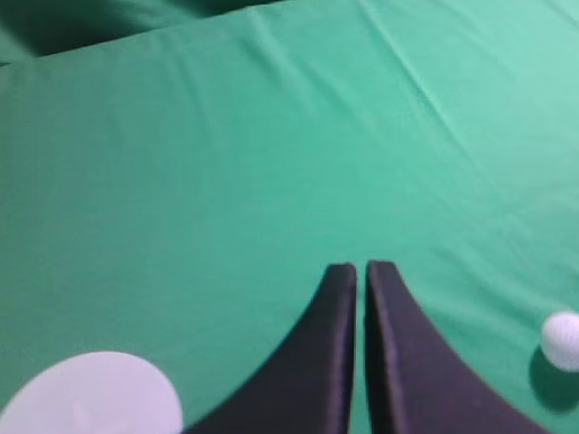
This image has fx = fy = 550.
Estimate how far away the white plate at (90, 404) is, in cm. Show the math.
Physical size ≈ 10.9 cm
Edges: (11, 400), (178, 400)
Apparent size = 178 − 11 = 167 px
Depth = focal length × physical size / apparent size = 550 × 10.9 / 167 = 35.9 cm
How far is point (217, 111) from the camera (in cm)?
56.9
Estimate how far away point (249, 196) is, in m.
0.51
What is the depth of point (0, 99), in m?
0.57
